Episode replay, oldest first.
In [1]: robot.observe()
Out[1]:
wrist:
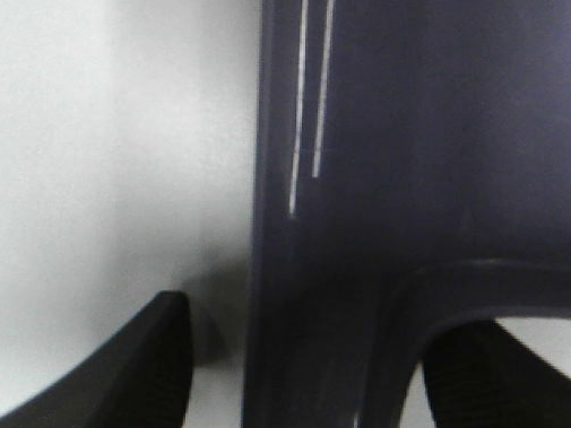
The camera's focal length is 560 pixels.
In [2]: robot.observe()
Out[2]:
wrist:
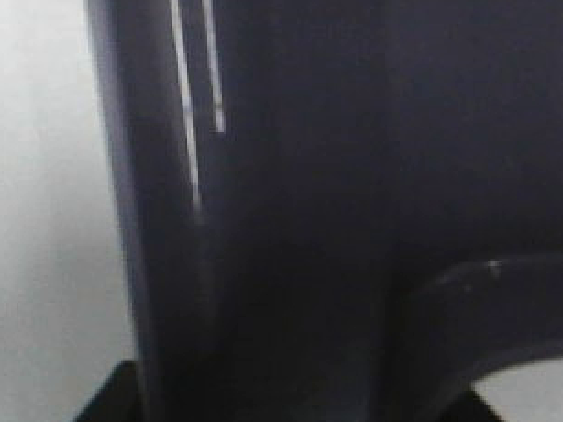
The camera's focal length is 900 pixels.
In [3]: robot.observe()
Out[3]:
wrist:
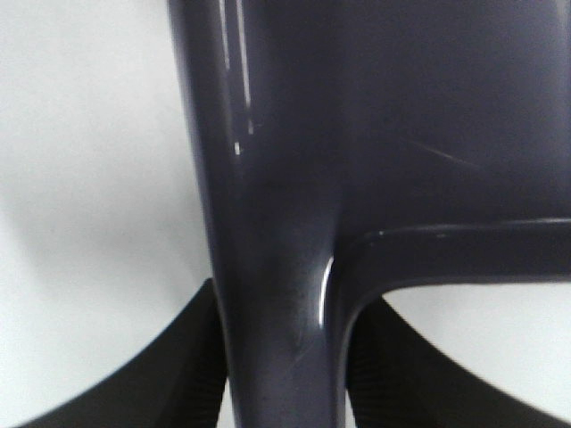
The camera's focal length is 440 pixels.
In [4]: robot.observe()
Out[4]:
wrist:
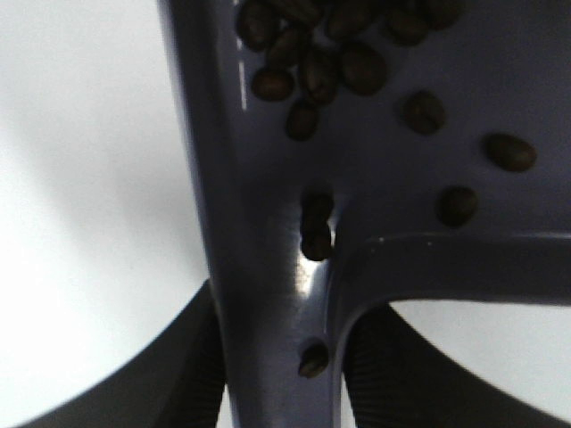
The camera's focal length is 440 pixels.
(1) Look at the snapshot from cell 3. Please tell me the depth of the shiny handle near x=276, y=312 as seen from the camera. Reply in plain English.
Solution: Close to 0.142 meters.
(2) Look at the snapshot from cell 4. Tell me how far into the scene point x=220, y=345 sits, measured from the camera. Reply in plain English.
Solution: Approximately 0.106 meters.
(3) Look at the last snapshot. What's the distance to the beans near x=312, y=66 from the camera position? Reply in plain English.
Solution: That's 0.100 meters.
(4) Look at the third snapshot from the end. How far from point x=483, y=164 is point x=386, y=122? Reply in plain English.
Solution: Just about 0.015 meters.
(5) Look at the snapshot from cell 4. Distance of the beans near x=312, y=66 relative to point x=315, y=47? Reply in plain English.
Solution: Somewhere around 0.005 meters.
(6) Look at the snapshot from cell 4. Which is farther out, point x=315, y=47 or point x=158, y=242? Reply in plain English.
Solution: Point x=158, y=242 is deeper.
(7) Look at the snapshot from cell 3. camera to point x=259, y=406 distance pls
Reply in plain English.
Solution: 0.148 meters.
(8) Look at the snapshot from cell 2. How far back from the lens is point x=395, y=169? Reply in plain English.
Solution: Around 0.127 meters.
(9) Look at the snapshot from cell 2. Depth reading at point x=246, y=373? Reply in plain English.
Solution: 0.135 meters from the camera.
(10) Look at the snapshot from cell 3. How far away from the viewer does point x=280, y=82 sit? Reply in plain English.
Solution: Around 0.124 meters.
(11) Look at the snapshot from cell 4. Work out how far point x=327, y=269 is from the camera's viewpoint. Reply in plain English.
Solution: Around 0.126 meters.
